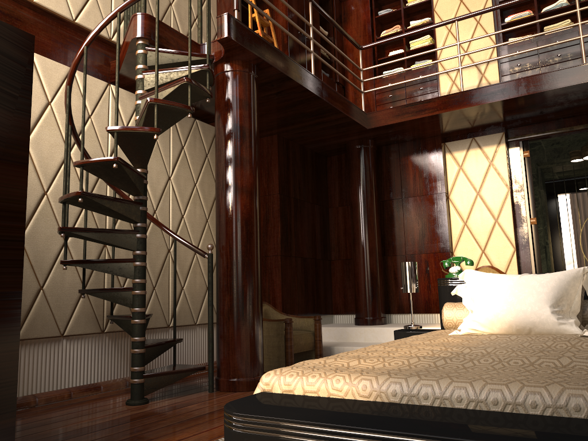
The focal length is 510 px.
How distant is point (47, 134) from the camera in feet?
10.6

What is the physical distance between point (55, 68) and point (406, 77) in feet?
12.4

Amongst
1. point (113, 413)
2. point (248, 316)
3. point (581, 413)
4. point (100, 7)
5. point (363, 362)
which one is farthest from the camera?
point (100, 7)

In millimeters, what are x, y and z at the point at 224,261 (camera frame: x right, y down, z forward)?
(-453, 269, 3332)

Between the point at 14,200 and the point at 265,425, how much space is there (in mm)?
1231

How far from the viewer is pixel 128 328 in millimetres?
3031

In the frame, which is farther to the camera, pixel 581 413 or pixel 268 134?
pixel 268 134

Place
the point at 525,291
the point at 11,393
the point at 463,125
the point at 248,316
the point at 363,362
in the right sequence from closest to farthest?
1. the point at 363,362
2. the point at 11,393
3. the point at 525,291
4. the point at 248,316
5. the point at 463,125

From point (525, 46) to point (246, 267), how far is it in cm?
379

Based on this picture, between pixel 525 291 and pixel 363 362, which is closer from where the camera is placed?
pixel 363 362

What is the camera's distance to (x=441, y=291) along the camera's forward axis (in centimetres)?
305

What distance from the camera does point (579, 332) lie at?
199 centimetres

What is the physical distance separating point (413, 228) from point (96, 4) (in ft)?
11.7

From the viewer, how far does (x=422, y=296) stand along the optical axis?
5217 mm

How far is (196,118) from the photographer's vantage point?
4.59 m

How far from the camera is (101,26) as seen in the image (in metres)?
2.81

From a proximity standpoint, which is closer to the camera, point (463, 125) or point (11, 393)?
point (11, 393)

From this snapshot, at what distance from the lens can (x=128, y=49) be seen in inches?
131

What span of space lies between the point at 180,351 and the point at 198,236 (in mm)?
951

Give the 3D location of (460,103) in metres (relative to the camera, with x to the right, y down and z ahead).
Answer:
(1.50, -1.06, 4.59)

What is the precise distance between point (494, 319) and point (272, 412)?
1.39m

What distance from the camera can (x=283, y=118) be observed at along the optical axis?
184 inches

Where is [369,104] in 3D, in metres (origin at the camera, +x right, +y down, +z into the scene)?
(0.88, -1.36, 5.94)
